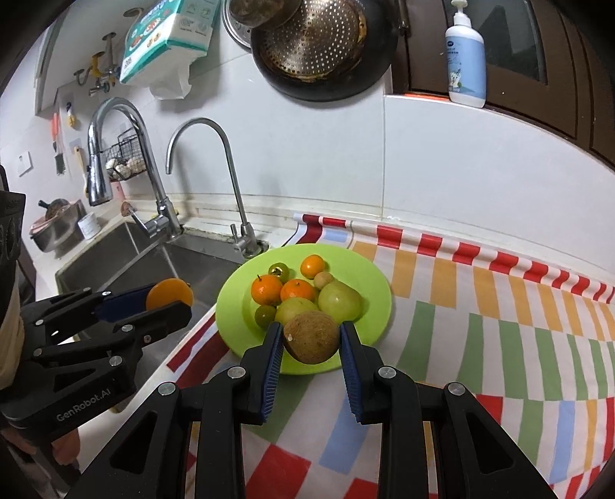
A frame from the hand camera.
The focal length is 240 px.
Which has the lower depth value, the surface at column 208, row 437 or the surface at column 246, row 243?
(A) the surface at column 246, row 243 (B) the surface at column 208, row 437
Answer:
(B) the surface at column 208, row 437
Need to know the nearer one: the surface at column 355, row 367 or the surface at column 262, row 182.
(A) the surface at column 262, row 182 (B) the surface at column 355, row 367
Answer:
(B) the surface at column 355, row 367
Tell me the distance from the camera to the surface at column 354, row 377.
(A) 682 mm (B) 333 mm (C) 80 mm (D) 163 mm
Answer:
(C) 80 mm
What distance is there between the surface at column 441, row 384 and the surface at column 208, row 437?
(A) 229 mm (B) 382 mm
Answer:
(A) 229 mm
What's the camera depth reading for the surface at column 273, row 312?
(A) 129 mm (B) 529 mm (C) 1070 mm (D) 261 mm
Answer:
(D) 261 mm
